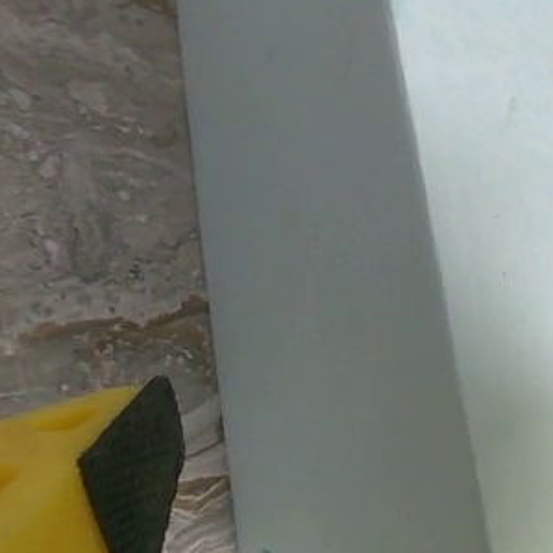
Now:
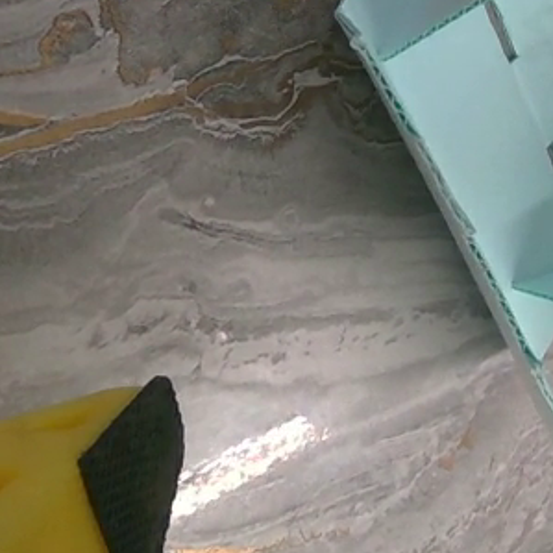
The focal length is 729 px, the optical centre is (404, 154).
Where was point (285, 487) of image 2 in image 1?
out of view
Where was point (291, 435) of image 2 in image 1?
out of view
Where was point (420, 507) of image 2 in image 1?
out of view
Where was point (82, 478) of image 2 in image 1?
on the gripper
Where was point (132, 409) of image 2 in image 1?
on the gripper
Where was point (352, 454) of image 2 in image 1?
out of view
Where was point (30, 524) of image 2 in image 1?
on the gripper
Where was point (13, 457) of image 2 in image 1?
on the gripper
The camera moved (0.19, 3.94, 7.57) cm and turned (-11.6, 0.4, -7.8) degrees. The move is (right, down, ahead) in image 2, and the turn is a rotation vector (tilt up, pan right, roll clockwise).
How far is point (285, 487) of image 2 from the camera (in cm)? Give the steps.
In image 1: out of view, so can't triangulate
Depth ≈ 13.5 cm
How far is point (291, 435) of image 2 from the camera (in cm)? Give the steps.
In image 1: out of view, so can't triangulate
Depth ≈ 13.6 cm
